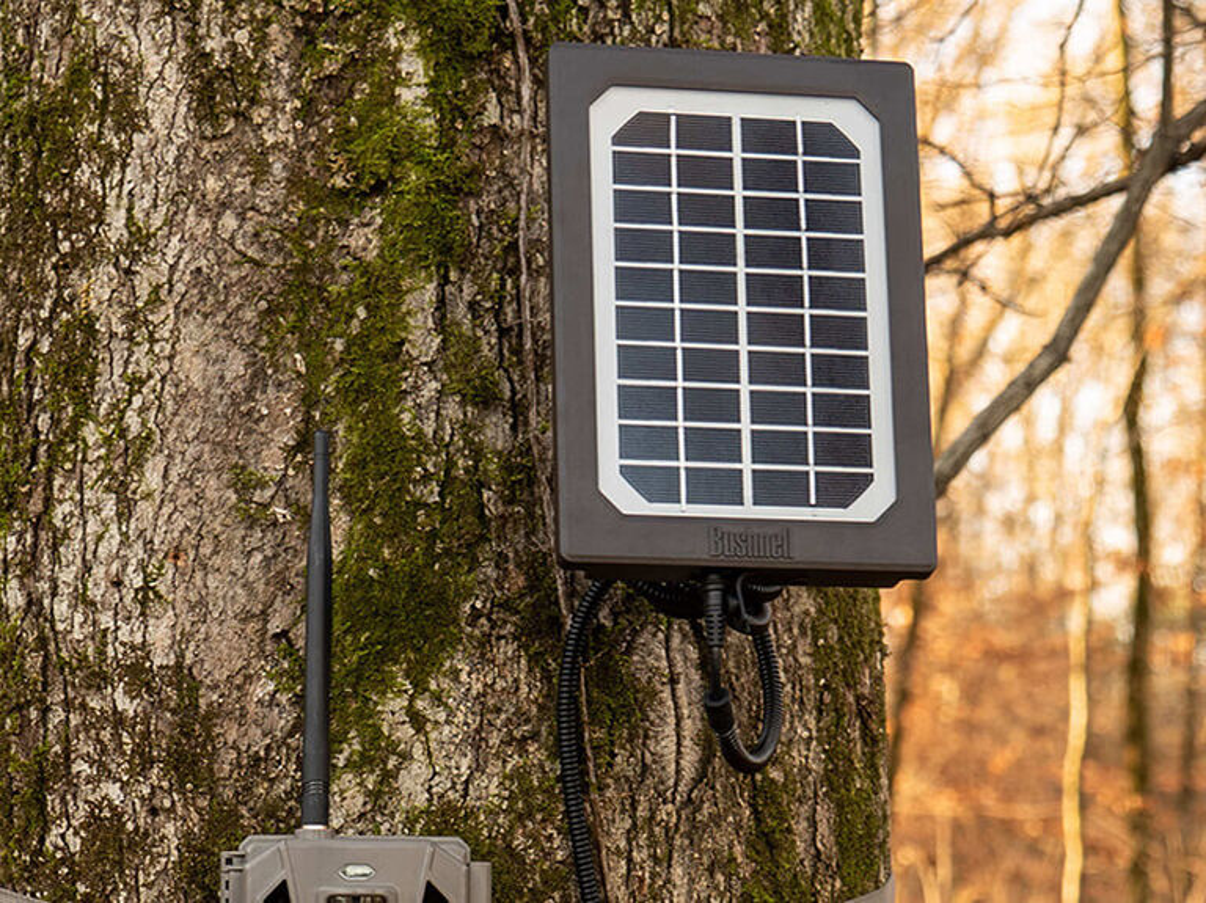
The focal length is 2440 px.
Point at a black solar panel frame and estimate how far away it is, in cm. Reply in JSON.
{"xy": [577, 341], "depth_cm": 102.1}
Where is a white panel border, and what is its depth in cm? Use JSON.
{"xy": [873, 277], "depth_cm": 106.7}
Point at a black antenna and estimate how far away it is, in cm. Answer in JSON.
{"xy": [317, 644], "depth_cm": 105.3}
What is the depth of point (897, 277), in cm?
106.6
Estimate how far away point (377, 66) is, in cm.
112.6
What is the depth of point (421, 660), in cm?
107.7
